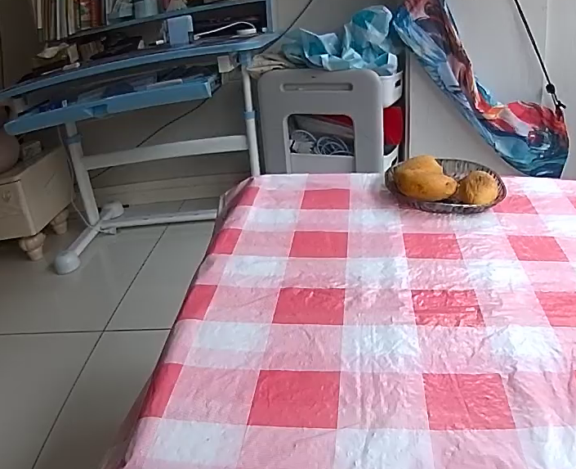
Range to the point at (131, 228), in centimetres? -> Around 164.4 centimetres.
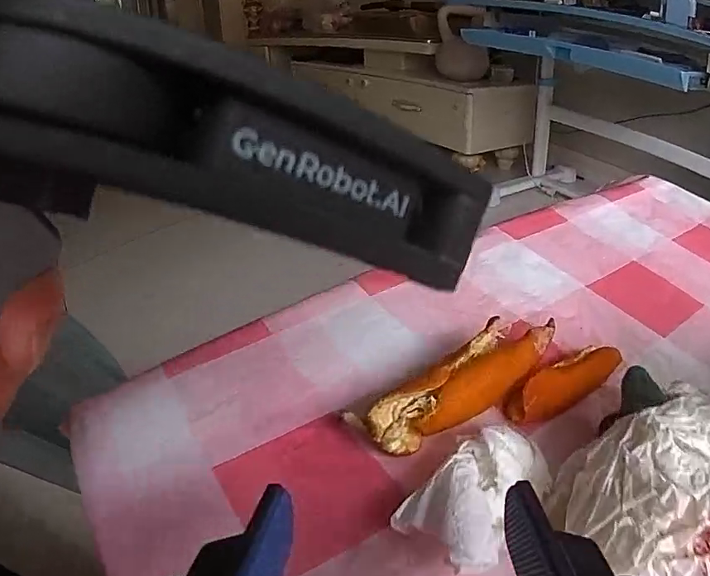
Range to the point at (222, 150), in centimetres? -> Around 5.8 centimetres.
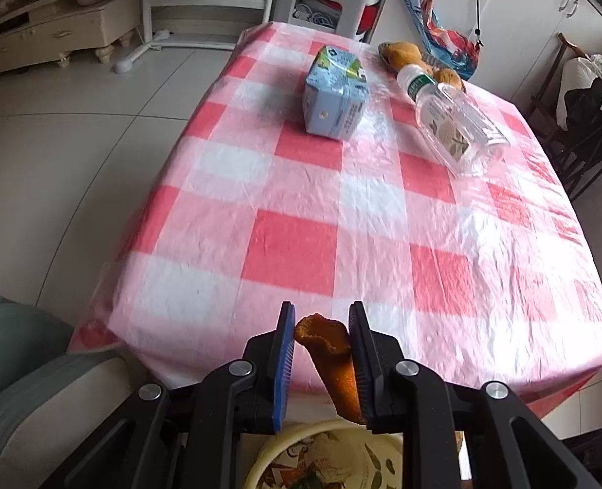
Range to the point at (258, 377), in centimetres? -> Around 8.1 centimetres.
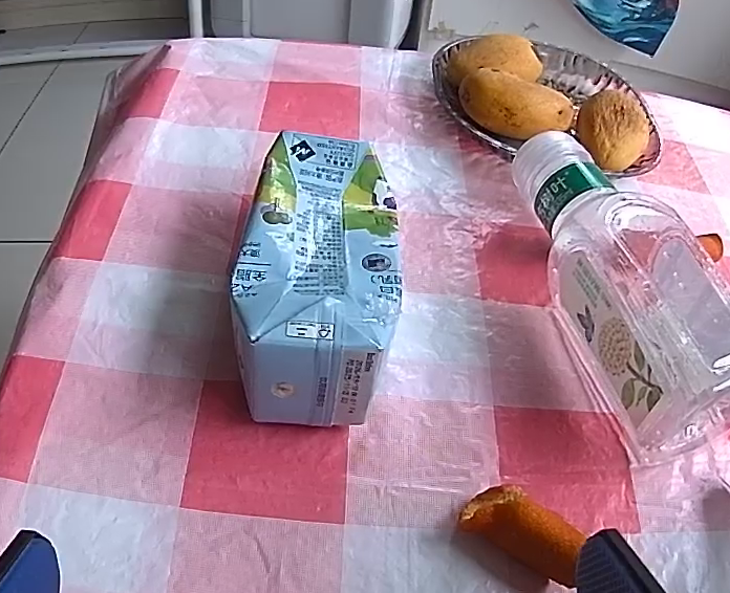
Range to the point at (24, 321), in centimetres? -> Around 24.2 centimetres.
